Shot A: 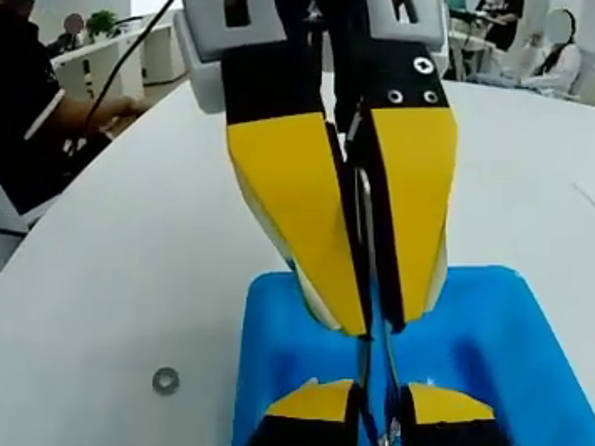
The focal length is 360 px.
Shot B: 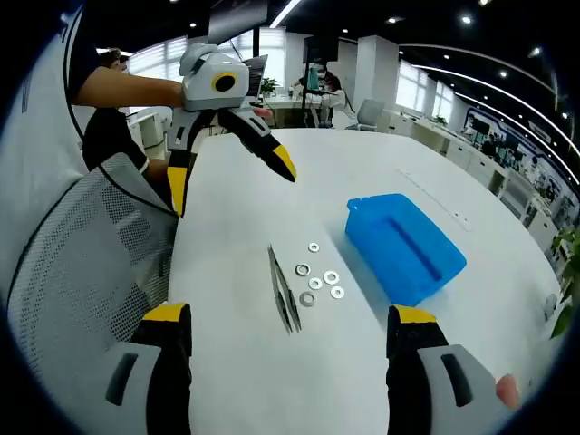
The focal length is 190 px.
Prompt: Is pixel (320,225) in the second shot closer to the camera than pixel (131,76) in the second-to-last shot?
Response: Yes

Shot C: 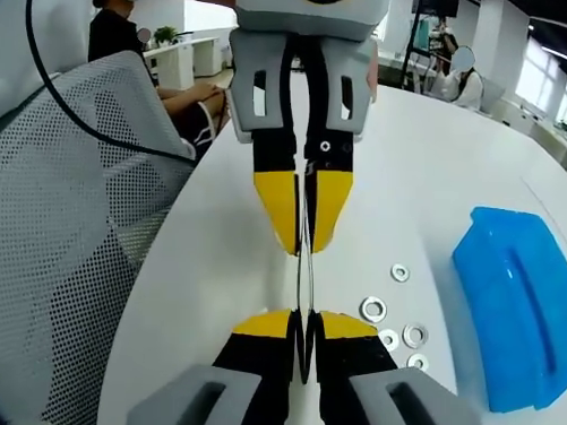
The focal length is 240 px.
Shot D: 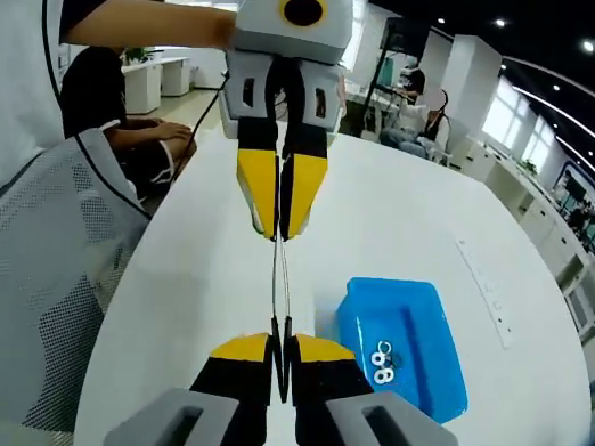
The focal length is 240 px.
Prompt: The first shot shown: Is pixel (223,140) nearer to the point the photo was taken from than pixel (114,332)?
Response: No

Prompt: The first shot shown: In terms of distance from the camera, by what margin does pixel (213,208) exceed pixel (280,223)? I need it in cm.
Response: 21.5 cm

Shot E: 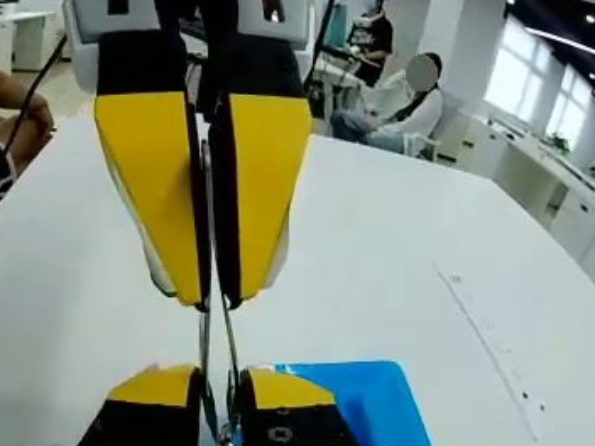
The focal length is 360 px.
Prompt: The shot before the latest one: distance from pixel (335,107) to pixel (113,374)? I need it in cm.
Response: 29.3 cm

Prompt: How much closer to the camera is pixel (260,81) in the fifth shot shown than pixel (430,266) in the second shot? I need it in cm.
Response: 13.8 cm

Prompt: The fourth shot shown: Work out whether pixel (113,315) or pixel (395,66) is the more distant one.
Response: Pixel (395,66)

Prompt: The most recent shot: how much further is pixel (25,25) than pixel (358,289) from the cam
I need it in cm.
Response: 216.8 cm

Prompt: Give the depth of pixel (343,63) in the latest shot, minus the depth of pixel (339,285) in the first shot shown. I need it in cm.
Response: 214.0 cm

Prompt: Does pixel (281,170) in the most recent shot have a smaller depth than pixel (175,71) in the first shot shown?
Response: Yes

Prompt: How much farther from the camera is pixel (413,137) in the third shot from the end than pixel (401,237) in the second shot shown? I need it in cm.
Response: 7.8 cm

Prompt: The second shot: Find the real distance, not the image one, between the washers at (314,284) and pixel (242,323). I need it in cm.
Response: 9.1 cm

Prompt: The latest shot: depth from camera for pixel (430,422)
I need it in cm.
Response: 26.4 cm

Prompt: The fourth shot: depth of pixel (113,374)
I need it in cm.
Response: 14.1 cm

